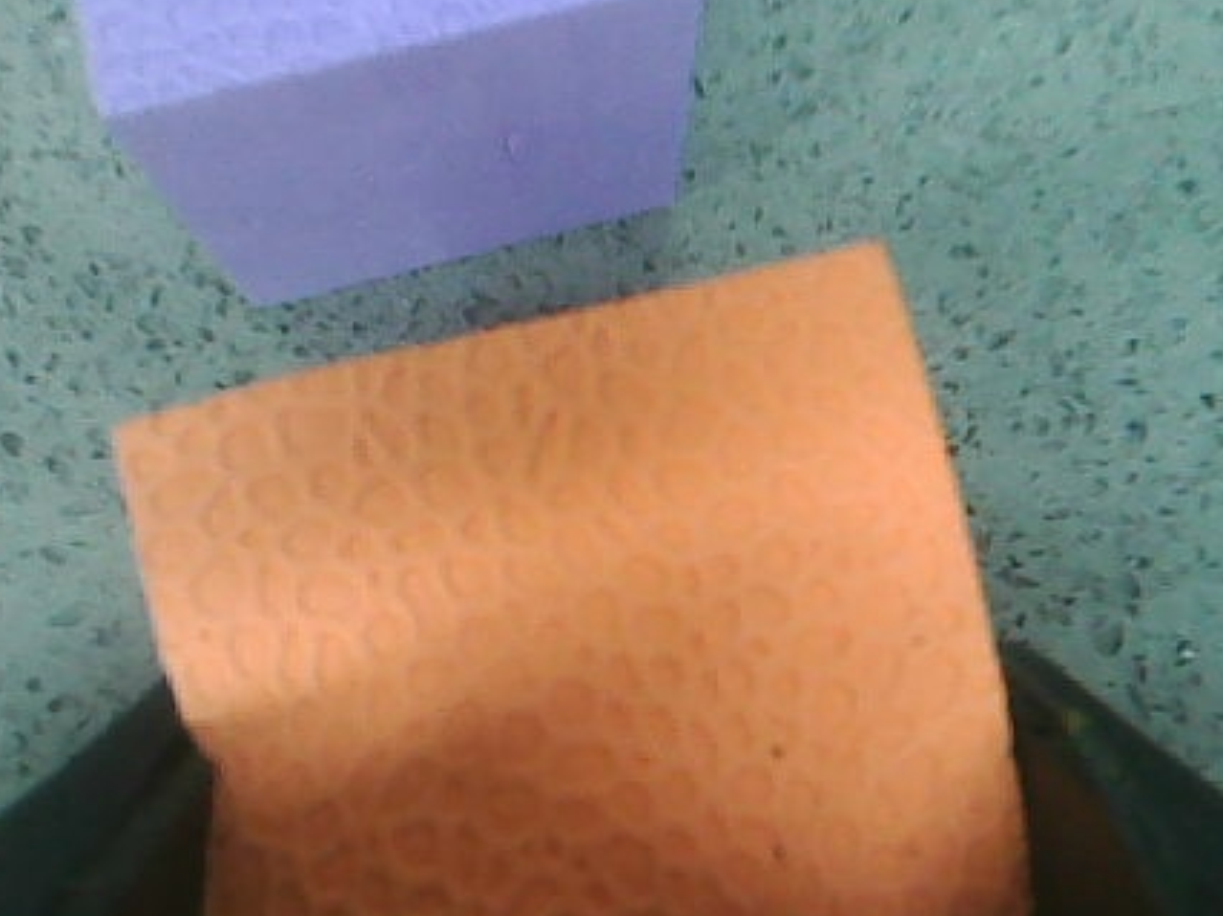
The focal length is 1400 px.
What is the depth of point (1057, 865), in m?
0.093
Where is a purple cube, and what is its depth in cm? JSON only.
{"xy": [389, 24], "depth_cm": 13.5}
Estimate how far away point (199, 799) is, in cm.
9.1
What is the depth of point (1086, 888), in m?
0.089
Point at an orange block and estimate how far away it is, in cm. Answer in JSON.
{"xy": [575, 633], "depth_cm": 9.7}
